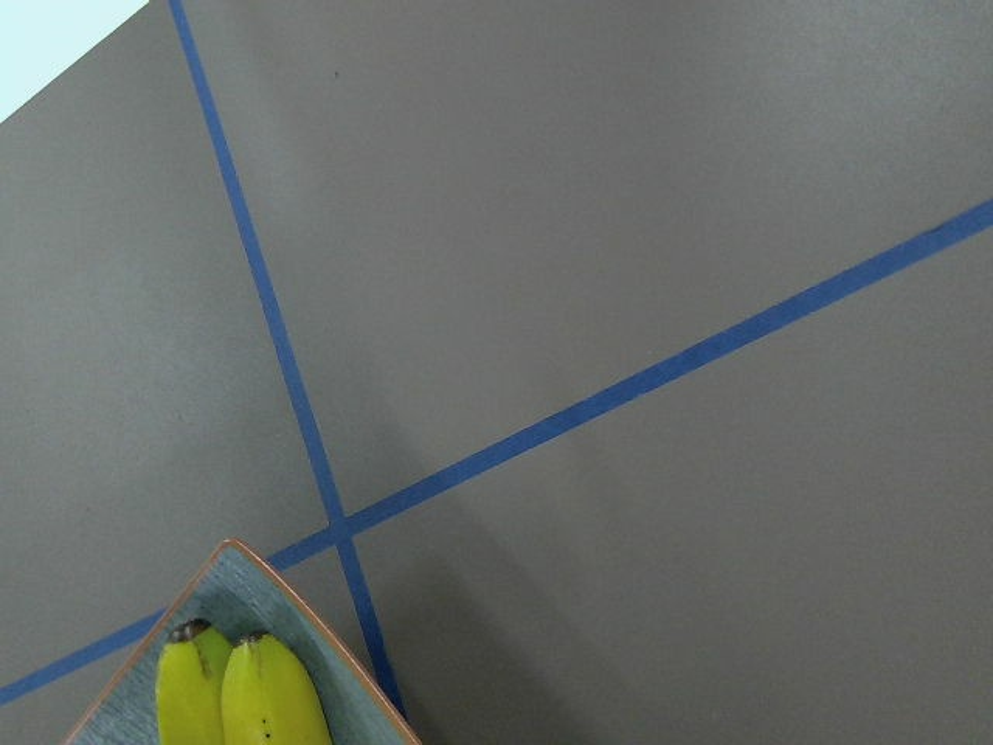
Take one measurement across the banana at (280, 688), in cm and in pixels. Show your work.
Real size ≈ 3.7 cm
Edge pixels: (222, 688), (314, 688)
Size in the image = 314 − 222 = 92 px
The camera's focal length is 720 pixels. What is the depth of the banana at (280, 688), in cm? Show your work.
Distance from the camera = focal length × real size ÷ size in the image = 720 × 3.7 ÷ 92 = 29.0 cm
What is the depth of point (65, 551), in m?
0.445
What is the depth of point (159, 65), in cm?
48.7
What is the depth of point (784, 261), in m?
0.314
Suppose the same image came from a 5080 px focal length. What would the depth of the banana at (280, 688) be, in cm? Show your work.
Distance from the camera = focal length × real size ÷ size in the image = 5080 × 3.7 ÷ 92 = 204.3 cm
